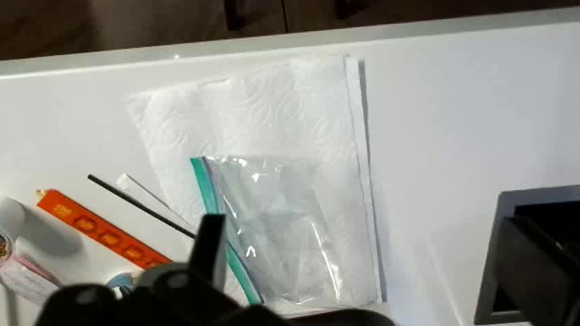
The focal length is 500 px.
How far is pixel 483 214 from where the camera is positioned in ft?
1.60

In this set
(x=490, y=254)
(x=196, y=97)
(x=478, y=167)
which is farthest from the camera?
(x=490, y=254)

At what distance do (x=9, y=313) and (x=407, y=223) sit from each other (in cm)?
43.1

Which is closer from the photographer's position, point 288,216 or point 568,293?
point 568,293

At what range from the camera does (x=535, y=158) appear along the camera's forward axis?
1.496ft

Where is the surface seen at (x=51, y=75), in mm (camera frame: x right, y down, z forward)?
(-187, -68, 389)

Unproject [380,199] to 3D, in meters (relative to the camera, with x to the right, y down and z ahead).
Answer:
(0.083, 0.034, 0.472)

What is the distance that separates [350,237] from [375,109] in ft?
0.44

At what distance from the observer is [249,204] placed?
1.511 ft

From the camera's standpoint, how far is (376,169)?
1.486 feet

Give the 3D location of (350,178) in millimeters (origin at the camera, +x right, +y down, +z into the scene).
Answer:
(53, 14, 454)

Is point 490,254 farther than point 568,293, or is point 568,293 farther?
point 490,254

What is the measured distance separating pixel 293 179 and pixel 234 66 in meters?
0.12

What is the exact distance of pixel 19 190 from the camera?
0.44 metres

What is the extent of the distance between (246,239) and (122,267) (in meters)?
0.13

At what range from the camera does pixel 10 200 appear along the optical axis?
1.465 feet

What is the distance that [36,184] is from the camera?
442 millimetres

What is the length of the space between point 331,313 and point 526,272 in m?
0.43

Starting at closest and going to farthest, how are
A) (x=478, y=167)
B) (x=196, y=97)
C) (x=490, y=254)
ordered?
(x=196, y=97) < (x=478, y=167) < (x=490, y=254)

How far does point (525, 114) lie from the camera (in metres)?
0.43

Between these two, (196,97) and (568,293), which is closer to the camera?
(568,293)

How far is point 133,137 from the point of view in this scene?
16.58 inches

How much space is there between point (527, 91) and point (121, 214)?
1.206ft
